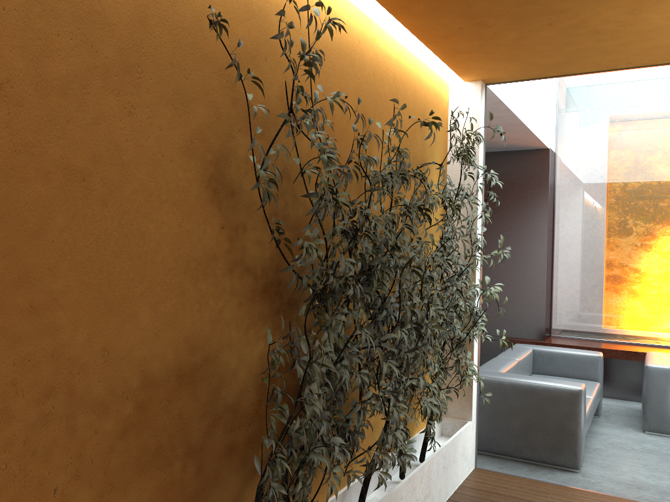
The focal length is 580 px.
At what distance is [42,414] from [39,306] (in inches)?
11.6

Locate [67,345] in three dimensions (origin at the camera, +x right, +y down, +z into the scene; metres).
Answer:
(-0.75, 0.27, 1.63)

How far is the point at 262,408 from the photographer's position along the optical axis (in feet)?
8.06

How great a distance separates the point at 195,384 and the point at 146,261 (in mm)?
508

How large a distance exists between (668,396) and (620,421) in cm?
64

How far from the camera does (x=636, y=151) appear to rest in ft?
23.5

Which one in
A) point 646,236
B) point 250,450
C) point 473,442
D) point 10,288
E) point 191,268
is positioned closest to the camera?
point 10,288

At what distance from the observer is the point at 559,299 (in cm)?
758

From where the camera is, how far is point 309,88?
107 inches

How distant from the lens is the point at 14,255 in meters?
1.49

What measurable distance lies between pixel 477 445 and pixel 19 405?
3.75 meters

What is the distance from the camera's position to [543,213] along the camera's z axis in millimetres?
7222

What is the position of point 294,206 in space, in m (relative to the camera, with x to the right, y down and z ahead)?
(-0.19, -0.20, 2.63)

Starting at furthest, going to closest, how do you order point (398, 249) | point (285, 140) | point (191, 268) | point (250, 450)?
point (398, 249)
point (285, 140)
point (250, 450)
point (191, 268)

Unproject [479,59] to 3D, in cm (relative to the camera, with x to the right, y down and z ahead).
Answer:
(98, -130, 394)

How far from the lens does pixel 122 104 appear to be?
5.84ft

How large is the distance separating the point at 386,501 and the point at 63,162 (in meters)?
2.32

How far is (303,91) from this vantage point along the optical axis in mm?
2238

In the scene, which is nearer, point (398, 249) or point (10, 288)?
point (10, 288)

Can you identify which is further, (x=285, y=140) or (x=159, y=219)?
(x=285, y=140)

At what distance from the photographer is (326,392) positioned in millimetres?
2588

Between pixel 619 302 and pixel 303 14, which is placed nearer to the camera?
pixel 303 14

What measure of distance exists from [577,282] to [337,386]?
6152 mm
